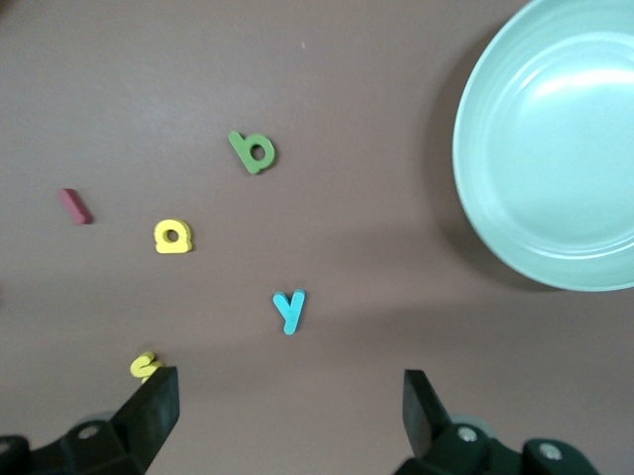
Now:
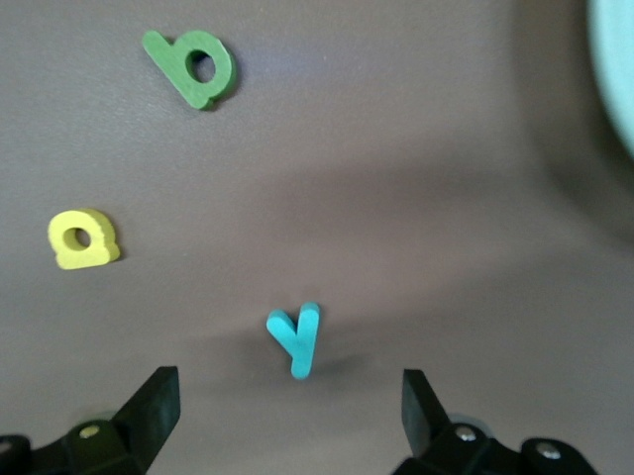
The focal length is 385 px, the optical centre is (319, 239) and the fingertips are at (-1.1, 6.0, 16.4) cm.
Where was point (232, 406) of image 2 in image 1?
[243, 348]
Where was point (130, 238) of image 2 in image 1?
[199, 239]
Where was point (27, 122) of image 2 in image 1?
[152, 167]
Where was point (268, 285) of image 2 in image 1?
[277, 275]
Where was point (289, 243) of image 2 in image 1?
[292, 253]
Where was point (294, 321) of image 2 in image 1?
[289, 298]
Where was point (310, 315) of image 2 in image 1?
[299, 295]
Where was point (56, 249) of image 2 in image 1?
[157, 241]
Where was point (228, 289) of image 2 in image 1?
[252, 275]
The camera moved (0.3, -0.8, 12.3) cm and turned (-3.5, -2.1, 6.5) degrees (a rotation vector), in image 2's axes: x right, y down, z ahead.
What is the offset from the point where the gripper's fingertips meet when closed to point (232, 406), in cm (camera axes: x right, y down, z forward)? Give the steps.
In image 1: (243, 348)
Lens distortion: small
Corrected for the turn = (243, 348) rotated by (3.5, 2.1, -6.5) degrees = (270, 329)
Disparity in y = 329 − 406 = -77 px
Pixels from centre = 329 − 239 = 90 px
Depth = (focal length × move down − pixels from centre × move ahead) ÷ disparity = (385 × (-0.8) − 90 × 12.3) ÷ (-77) = (-308 − 1107) ÷ (-77) = -1415 ÷ (-77) = 18.4 cm
Right of the camera = (x − centre x) × depth ÷ focal length = (232 − 319) × 18.4 ÷ 385 = -4.2 cm
Down from the camera = (y − centre y) × depth ÷ focal length = (406 − 239) × 18.4 ÷ 385 = 8.0 cm
From the fingertips = (right, down, depth) − fingertips = (-4.2, 8.0, 18.4) − (-1.1, 6.0, 16.4) = (-3.1, 2.0, 2.0) cm
Between the fingers? no
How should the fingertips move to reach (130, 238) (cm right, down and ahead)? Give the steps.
In image 1: (199, 239)
Lens distortion: small
Corrected for the turn = (199, 239) rotated by (3.5, 2.1, -6.5) degrees = (214, 228)
Disparity in x = 214 − 130 = 84 px
Pixels from centre = 214 − 319 = -105 px
Depth = (focal length × move right − pixels from centre × move ahead) ÷ disparity = (385 × 0.3 − (-105) × 12.3) ÷ 84 = (115.5 − (-1291.5)) ÷ 84 = 1407 ÷ 84 = 16.8 cm
Right of the camera = (x − centre x) × depth ÷ focal length = (130 − 319) × 16.8 ÷ 385 = -8.2 cm
Down from the camera = (y − centre y) × depth ÷ focal length = (238 − 239) × 16.8 ÷ 385 = 0.0 cm
From the fingertips = (right, down, depth) − fingertips = (-8.2, 0.0, 16.8) − (-1.1, 6.0, 16.4) = (-7.1, -6.0, 0.4) cm
Between the fingers? no
